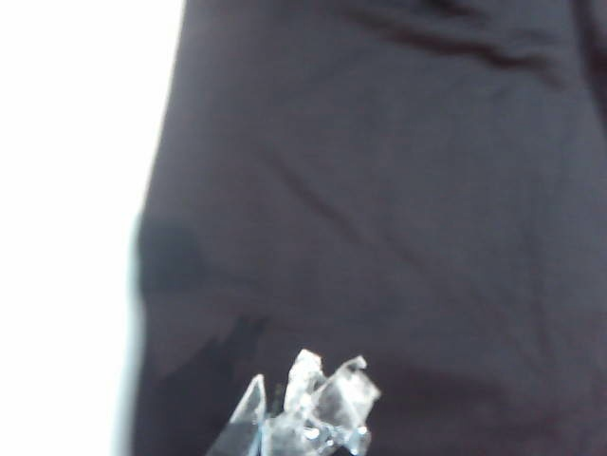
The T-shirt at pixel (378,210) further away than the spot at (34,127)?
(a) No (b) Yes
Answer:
b
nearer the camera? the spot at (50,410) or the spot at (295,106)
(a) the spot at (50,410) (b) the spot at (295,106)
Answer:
a
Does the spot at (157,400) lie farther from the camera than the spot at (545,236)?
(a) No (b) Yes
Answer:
a
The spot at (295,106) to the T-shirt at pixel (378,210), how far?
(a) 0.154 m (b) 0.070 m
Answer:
b
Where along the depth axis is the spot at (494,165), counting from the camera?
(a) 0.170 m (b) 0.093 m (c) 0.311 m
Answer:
c
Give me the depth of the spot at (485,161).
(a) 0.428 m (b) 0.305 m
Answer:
b
